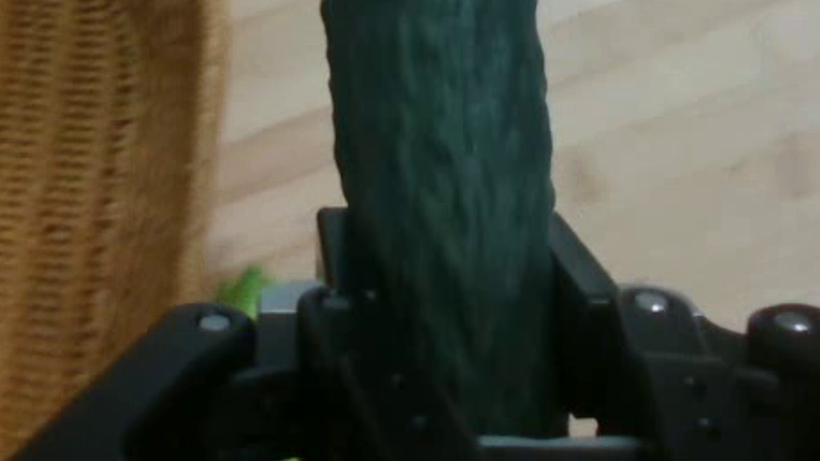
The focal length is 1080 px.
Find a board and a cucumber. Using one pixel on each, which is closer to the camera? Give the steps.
Board: pixel (695, 0), depth ≈ 43.1 cm
Cucumber: pixel (424, 0), depth ≈ 14.3 cm
Compare the depths: 14.3 < 43.1
Closer: cucumber
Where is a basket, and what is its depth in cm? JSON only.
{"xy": [29, 164], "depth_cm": 44.0}
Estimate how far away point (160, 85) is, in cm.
43.1
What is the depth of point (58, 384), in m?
0.417
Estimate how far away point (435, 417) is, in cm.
10.5
